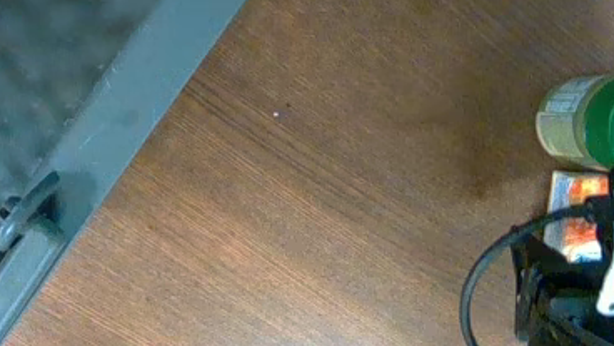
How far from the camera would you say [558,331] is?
0.093 metres

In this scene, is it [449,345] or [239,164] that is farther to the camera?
[449,345]

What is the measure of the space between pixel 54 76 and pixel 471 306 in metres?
0.358

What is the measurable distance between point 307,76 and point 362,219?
118mm

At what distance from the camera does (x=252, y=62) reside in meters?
0.397

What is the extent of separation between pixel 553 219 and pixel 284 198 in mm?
183

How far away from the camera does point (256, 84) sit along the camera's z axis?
400mm

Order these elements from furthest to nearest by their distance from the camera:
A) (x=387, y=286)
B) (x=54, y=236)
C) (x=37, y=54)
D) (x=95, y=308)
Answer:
1. (x=387, y=286)
2. (x=95, y=308)
3. (x=37, y=54)
4. (x=54, y=236)

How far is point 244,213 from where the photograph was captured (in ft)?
1.347

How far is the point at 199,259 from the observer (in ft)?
1.345

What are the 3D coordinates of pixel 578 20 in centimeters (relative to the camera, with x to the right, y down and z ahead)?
(20.9, -11.8, 43.1)

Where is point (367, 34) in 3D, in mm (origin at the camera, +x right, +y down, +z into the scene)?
(45, -104, 407)

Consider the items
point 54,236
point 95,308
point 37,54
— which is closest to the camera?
point 54,236

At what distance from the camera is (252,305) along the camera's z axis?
42.1cm

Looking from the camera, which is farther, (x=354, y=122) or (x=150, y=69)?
(x=354, y=122)

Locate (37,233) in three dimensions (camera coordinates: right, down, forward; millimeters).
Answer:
(-108, 24, 209)

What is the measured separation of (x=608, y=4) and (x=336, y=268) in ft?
0.963

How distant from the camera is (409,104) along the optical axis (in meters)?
0.419

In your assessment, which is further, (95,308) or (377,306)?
(377,306)

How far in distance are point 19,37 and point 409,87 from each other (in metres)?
0.280

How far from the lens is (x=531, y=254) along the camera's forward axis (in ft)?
1.176

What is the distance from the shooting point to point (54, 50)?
1.137 feet

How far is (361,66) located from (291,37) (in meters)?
0.057
